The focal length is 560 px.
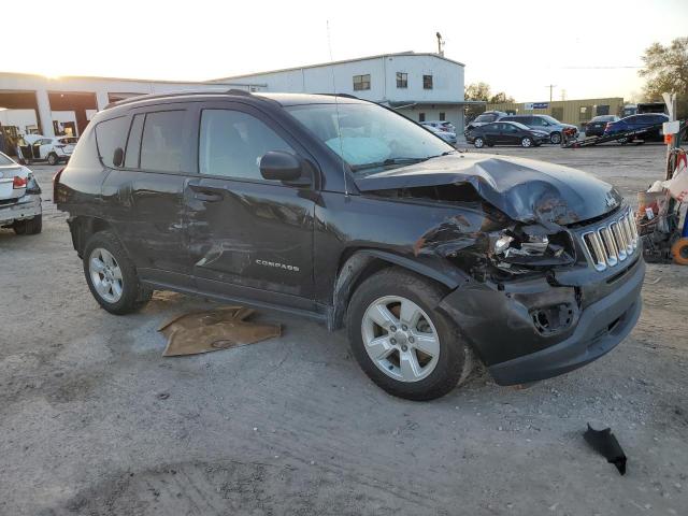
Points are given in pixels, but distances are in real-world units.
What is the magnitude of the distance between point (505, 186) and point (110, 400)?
9.22ft

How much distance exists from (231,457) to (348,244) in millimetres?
1356

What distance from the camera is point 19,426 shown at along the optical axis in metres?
3.38

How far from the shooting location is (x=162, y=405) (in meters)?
3.54

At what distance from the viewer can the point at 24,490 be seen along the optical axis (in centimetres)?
278

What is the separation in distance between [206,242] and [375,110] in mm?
1755

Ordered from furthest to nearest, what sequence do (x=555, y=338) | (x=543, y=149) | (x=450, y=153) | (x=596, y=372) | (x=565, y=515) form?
(x=543, y=149)
(x=450, y=153)
(x=596, y=372)
(x=555, y=338)
(x=565, y=515)

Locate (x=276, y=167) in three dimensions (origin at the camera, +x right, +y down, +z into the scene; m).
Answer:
(-0.41, -0.55, 3.40)

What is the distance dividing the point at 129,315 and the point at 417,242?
3254mm

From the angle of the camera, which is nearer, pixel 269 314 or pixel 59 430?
pixel 59 430

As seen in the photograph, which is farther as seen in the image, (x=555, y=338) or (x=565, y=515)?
(x=555, y=338)

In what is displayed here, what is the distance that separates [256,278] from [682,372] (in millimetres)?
2855

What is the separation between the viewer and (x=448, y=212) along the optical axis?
3.02 metres

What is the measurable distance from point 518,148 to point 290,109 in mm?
25206

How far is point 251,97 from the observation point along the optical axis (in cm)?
395

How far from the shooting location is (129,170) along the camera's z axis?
15.3 feet

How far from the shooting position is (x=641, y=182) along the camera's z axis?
12484 millimetres

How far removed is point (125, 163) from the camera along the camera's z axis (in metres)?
4.73

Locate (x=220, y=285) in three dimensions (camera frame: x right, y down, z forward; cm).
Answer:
(-91, 20, 413)

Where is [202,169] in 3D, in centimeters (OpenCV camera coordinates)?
(-104, -65, 411)

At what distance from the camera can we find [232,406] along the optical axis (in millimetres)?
3480

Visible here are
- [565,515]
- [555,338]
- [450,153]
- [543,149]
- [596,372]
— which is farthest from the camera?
[543,149]
